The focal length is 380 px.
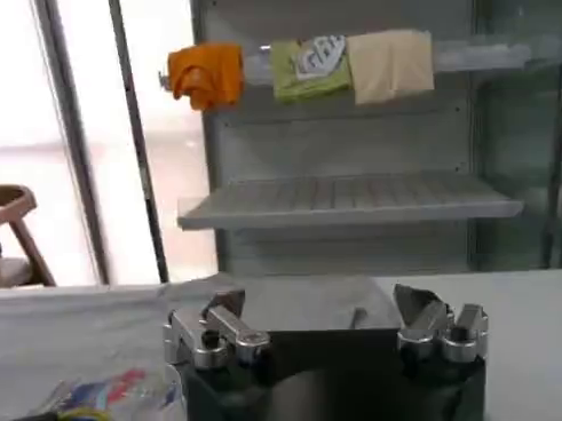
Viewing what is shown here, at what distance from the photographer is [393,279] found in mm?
451

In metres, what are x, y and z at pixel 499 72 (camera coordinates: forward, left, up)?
(0.945, -0.571, 0.360)

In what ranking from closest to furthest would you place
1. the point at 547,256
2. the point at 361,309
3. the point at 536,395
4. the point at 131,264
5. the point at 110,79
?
the point at 536,395 → the point at 361,309 → the point at 547,256 → the point at 110,79 → the point at 131,264

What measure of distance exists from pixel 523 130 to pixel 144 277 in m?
1.658

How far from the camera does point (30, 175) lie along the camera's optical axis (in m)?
1.844

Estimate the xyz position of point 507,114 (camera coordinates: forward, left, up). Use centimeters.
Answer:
(99.5, -62.5, 26.3)

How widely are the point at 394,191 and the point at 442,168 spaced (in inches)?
11.97

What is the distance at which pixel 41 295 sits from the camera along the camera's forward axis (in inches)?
20.19

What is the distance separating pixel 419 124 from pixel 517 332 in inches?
40.81

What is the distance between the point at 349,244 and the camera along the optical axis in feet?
4.441

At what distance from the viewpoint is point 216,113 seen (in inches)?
53.17

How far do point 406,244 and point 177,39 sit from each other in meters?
1.166

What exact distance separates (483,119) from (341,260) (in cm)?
67.0

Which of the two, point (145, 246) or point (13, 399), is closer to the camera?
point (13, 399)

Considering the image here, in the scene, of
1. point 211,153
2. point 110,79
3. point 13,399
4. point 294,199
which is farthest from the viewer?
point 110,79

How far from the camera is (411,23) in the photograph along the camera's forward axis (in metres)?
1.205

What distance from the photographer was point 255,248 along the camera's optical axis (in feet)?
4.691

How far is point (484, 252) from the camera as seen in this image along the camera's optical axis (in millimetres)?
1204

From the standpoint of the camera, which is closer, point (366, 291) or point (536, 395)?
point (536, 395)

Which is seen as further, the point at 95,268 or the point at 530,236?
the point at 95,268

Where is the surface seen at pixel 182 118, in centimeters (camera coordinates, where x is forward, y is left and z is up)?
(159.3, 39.8, 37.4)

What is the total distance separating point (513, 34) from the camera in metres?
0.936

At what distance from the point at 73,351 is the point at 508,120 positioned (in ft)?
3.581
